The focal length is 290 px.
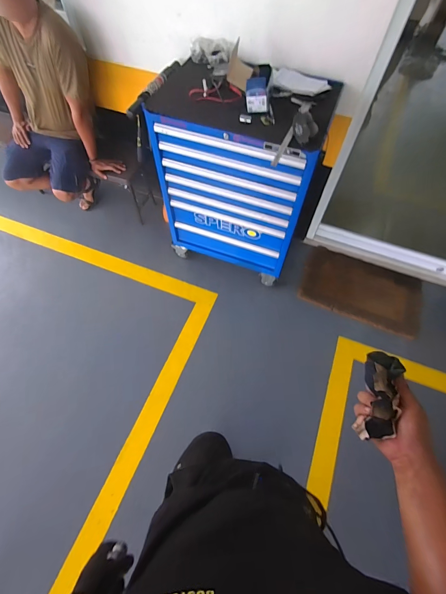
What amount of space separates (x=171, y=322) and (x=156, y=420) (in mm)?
564

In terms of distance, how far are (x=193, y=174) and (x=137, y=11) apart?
2.381ft

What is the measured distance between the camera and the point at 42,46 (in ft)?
3.93

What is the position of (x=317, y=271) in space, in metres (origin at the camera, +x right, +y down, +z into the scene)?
(0.563, -0.152, 1.726)

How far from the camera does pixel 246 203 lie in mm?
1297

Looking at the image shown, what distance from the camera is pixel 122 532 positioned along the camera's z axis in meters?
1.19

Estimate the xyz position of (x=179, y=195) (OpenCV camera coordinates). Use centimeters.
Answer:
(-20.7, -48.5, 138.1)

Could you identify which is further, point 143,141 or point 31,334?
point 31,334

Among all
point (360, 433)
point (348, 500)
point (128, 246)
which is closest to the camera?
point (360, 433)

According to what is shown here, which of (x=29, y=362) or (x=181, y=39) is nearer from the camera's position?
(x=181, y=39)

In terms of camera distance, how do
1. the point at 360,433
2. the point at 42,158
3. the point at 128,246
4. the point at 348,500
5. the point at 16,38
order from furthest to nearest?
the point at 128,246 > the point at 42,158 > the point at 16,38 > the point at 348,500 > the point at 360,433

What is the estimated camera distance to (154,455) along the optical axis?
1.36m

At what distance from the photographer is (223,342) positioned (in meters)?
1.61

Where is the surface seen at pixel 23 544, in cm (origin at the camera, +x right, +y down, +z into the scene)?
(-87.2, 108.5, 126.2)

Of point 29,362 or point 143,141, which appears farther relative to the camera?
point 29,362

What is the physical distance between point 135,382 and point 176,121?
4.651 ft

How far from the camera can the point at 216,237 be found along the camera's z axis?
60.77 inches

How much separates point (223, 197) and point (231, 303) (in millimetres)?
636

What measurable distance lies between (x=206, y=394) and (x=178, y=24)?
5.579ft

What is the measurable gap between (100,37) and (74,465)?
6.937 feet

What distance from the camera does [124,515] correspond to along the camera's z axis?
1.23 m

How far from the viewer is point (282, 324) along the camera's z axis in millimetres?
1658

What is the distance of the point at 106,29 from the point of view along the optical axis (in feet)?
4.28
